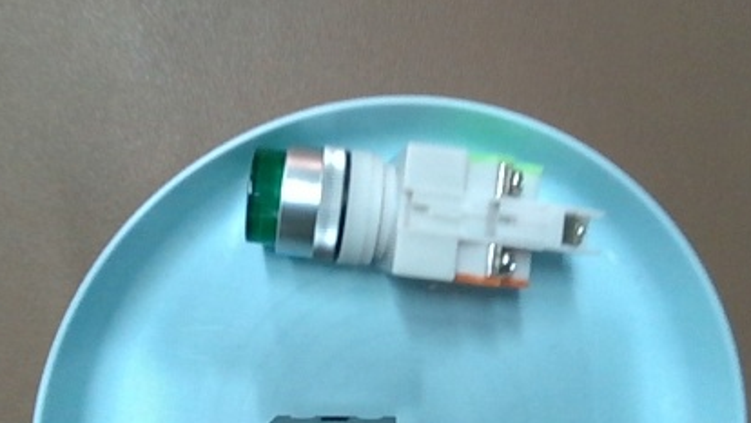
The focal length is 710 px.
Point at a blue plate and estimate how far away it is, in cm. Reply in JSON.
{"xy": [572, 403], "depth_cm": 20.1}
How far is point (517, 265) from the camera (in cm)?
16.7
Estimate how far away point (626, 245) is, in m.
0.20
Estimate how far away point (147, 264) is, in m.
0.18
